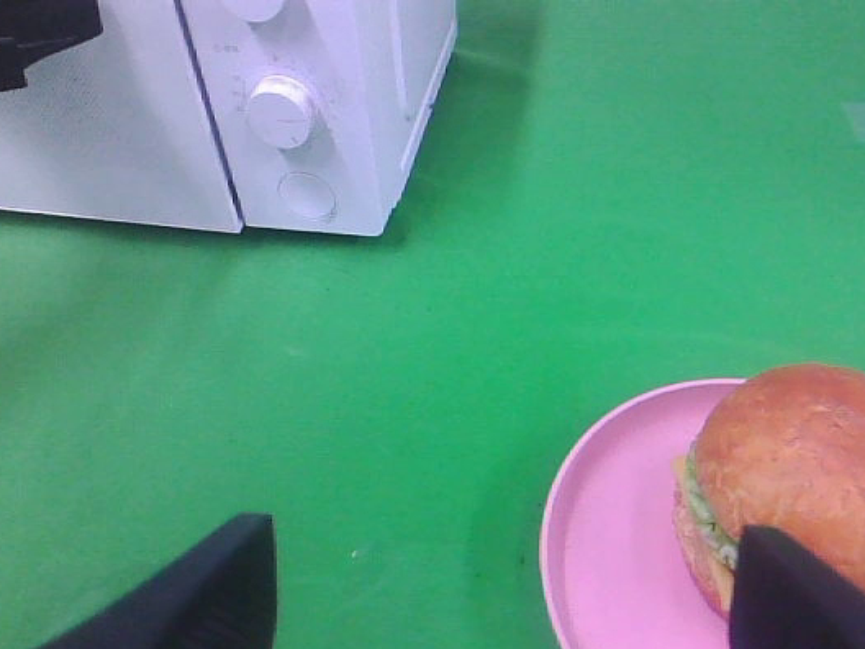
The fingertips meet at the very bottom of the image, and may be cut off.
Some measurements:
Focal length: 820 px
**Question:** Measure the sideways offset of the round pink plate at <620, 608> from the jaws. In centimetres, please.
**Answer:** 4.7 centimetres right.

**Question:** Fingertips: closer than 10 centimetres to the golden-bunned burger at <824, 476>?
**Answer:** Nope.

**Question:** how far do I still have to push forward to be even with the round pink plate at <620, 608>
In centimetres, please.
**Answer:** About 20.7 centimetres.

